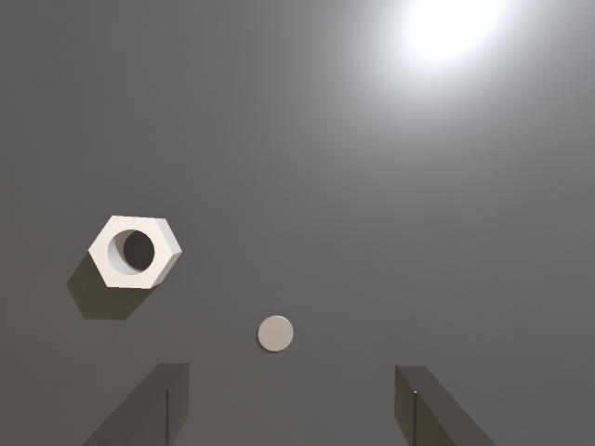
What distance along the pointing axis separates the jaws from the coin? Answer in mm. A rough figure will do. 83
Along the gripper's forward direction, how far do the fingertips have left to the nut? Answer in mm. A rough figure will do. 67
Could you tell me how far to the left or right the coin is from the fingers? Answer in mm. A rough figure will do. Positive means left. 11
